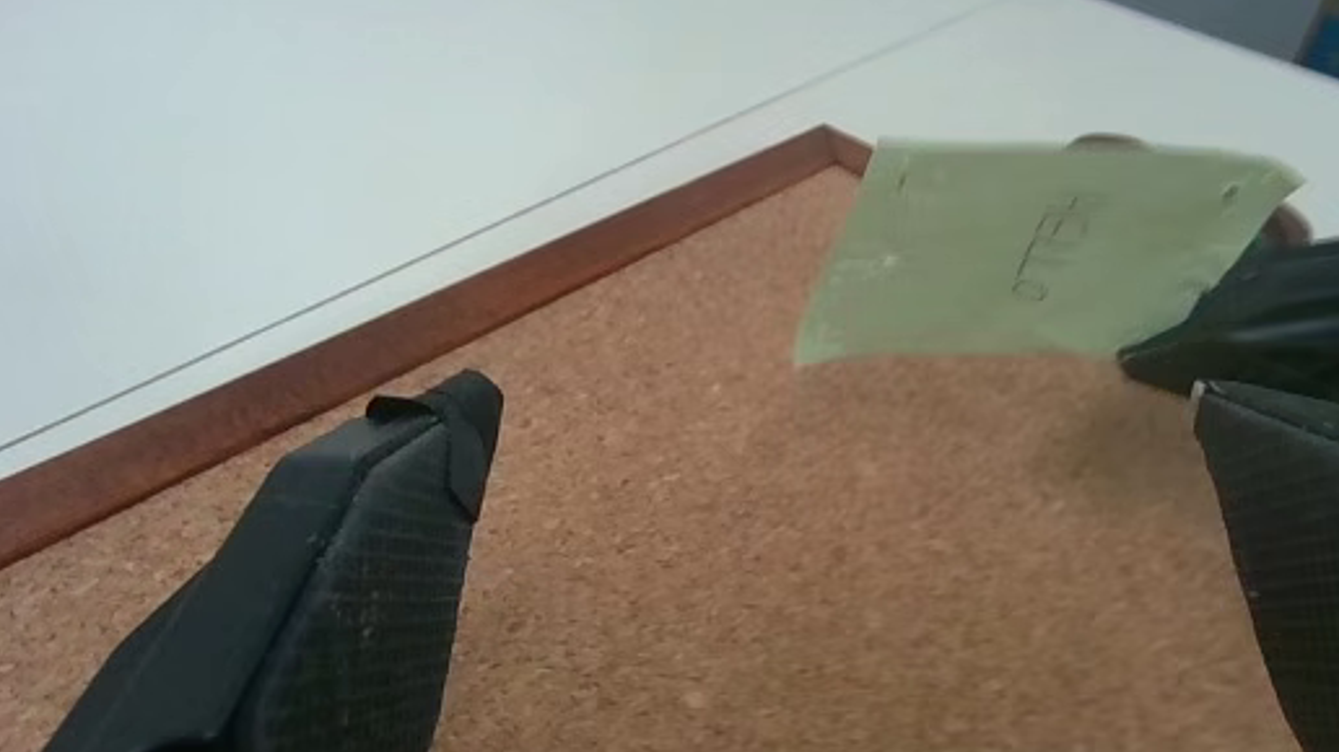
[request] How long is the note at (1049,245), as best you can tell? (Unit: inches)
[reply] 2.9
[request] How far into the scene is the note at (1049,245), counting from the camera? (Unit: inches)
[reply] 6.9
